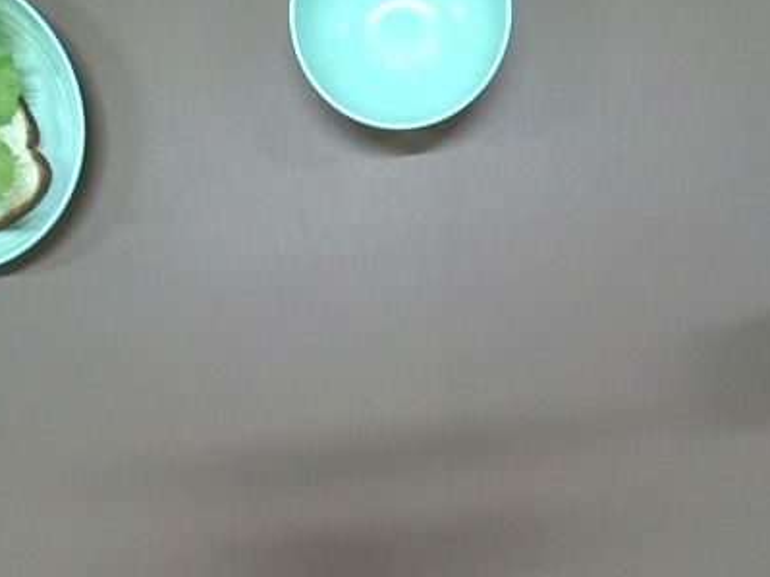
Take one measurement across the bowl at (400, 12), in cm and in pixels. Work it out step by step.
Physical size ~ 13.3 cm
Opposite edges: (292, 29), (510, 29)
Size in pixels = 510 - 292 = 218 px
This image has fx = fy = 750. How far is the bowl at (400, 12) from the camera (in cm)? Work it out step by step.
Depth = focal length * physical size / size in pixels = 750 * 13.3 / 218 = 45.8 cm
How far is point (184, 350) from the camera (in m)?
0.537
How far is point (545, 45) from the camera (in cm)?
50.3
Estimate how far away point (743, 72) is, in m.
0.506
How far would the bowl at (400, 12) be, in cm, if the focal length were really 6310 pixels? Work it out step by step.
Depth = focal length * physical size / size in pixels = 6310 * 13.3 / 218 = 385.0 cm
